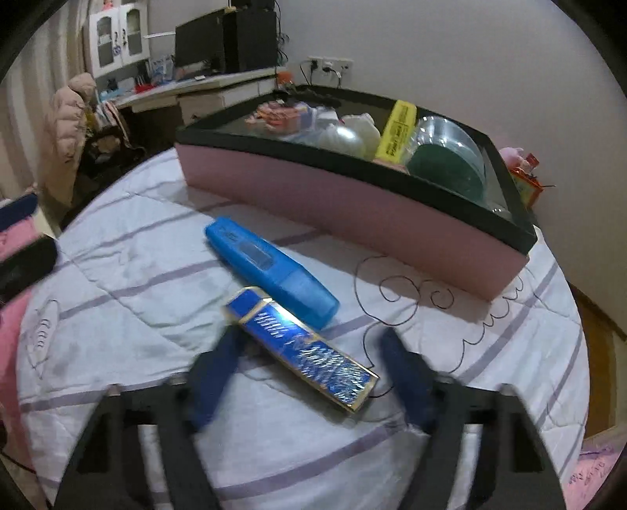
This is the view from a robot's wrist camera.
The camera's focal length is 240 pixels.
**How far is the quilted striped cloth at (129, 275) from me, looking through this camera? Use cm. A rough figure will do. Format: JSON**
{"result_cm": 13}

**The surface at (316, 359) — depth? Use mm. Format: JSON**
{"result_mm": 97}

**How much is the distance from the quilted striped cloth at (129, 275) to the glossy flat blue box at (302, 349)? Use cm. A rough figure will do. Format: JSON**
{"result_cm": 13}

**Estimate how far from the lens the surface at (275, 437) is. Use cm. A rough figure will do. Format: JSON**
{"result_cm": 8}

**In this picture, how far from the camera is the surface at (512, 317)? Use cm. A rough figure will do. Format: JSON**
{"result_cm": 12}

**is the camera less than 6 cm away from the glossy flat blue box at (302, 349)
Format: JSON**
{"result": false}

